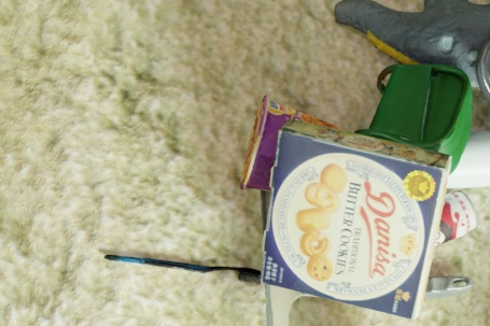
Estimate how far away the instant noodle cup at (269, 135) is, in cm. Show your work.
Edge pixels: (296, 110), (262, 190)
Real size ~ 9.9 cm
Size in pixels = sqrt((296 - 262)**2 + (190 - 110)**2) = 87 px
Focal length ~ 990 px
Distance = focal length * real size / size in pixels = 990 * 9.9 / 87 = 112.7 cm
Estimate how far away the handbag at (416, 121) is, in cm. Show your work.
Edge pixels: (377, 86), (471, 125)
Real size ~ 11.2 cm
Size in pixels = sqrt((471 - 377)**2 + (125 - 86)**2) = 102 px
Distance = focal length * real size / size in pixels = 990 * 11.2 / 102 = 108.7 cm
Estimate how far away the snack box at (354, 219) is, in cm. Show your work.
Edge pixels: (270, 189), (439, 224)
Real size ~ 18.5 cm
Size in pixels = sqrt((439 - 270)**2 + (224 - 189)**2) = 173 px
Distance = focal length * real size / size in pixels = 990 * 18.5 / 173 = 105.9 cm
